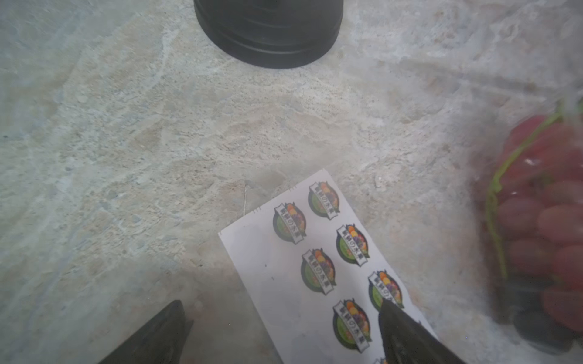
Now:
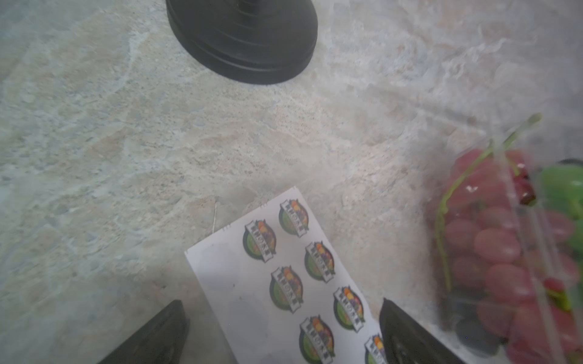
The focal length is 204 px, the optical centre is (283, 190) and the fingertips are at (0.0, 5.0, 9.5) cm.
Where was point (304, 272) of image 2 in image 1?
[336, 255]
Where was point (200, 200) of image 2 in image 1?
[231, 185]
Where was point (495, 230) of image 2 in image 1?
[565, 207]
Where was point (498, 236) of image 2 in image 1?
[570, 213]
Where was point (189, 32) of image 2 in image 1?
[215, 23]
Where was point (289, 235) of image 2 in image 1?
[319, 217]
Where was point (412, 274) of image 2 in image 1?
[458, 260]
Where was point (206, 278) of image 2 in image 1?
[239, 258]
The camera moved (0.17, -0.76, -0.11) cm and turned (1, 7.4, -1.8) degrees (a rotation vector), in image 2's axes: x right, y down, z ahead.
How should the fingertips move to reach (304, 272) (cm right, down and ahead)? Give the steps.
In image 1: (336, 255)
Lens distortion: small
Without the rotation = (336, 255) rotated by (-1, -7.4, 1.8) degrees = (307, 259)
Shift in y = 259 − 272 = -13 px
Pixels from centre = 259 − 190 = 69 px
Depth = (focal length × move down − pixels from centre × move ahead) / shift = (204 × (-0.76) − 69 × (-0.11)) / (-13) = (-155.04 − (-7.59)) / (-13) = -147.45 / (-13) = 11.3 cm
Right of the camera ≈ 1.2 cm
Down from the camera ≈ 4.3 cm
Offset = (right, down, depth) − fingertips = (1.2, 4.3, 11.3) − (0.0, 5.0, 9.5) = (1.2, -0.7, 1.8) cm
Between the fingers? no
